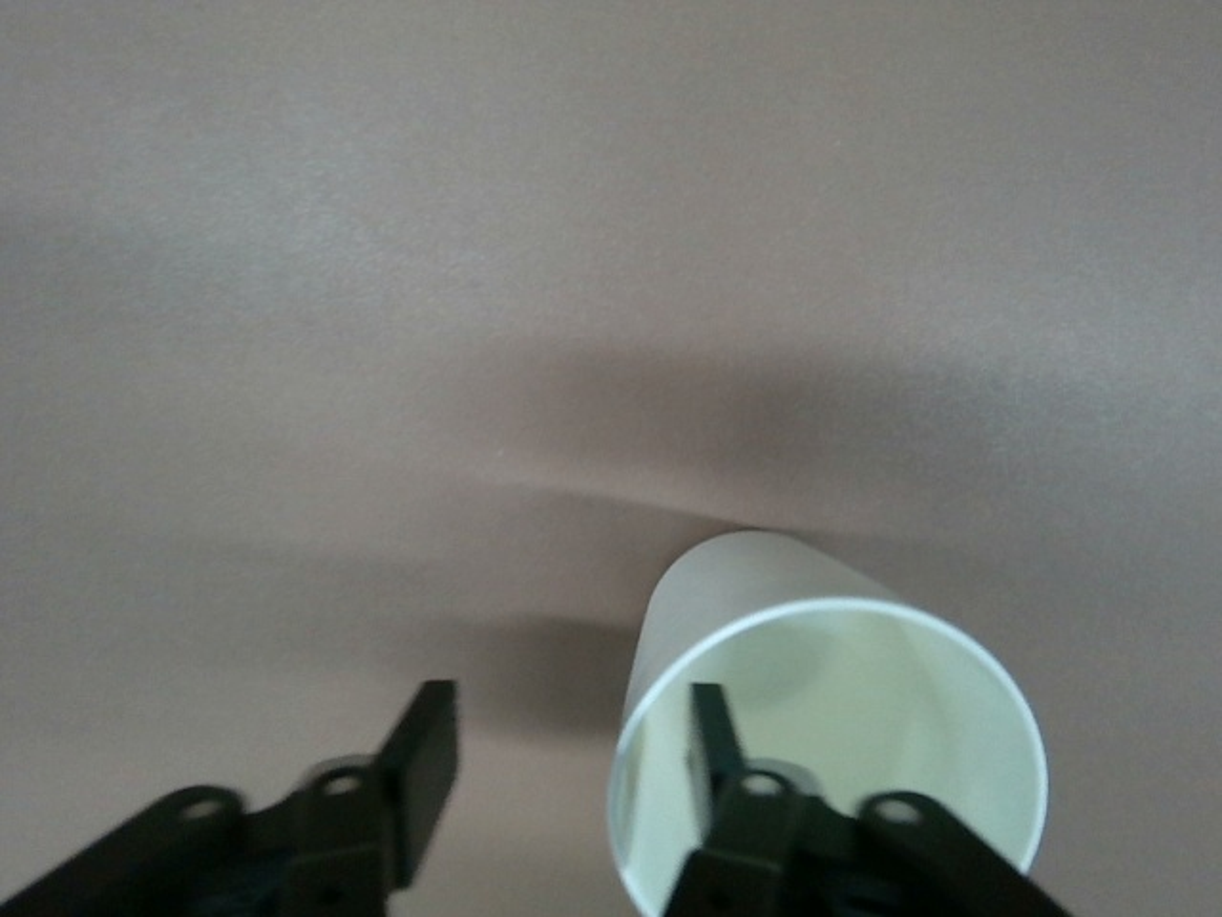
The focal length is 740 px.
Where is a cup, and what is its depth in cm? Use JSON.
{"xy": [850, 686], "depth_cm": 19.2}
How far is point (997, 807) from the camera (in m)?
0.137
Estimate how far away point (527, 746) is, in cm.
21.5
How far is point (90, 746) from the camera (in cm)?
21.1
